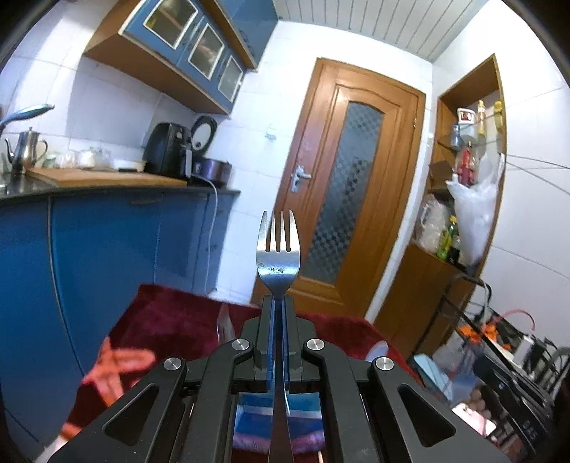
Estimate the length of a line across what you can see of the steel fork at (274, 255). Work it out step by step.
True span ~ 2.4 cm
Edges: (256, 255), (299, 255)
Span in the image = 299 - 256 = 43 px
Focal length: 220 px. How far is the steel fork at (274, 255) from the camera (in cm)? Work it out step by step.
Distance from the camera = focal length * true span / span in the image = 220 * 2.4 / 43 = 12.3 cm
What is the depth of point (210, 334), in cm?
35.6
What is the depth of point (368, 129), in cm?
125.1
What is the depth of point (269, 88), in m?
1.290
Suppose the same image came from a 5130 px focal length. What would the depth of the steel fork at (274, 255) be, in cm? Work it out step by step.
Distance from the camera = focal length * true span / span in the image = 5130 * 2.4 / 43 = 286.3 cm
